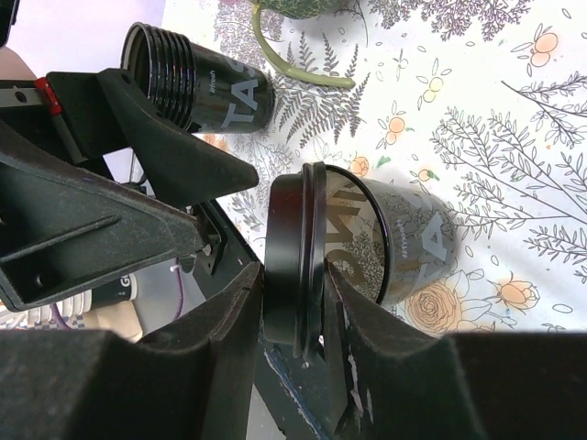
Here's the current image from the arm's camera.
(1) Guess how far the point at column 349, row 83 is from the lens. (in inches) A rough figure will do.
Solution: approx. 11 inches
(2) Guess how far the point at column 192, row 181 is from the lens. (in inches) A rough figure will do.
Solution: approx. 9 inches
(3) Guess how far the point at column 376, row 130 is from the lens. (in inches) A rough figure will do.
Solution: approx. 11 inches
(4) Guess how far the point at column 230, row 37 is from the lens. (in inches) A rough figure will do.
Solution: approx. 17 inches
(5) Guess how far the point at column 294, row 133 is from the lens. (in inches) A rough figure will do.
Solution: approx. 14 inches
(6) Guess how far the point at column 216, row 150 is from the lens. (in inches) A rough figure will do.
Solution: approx. 9 inches
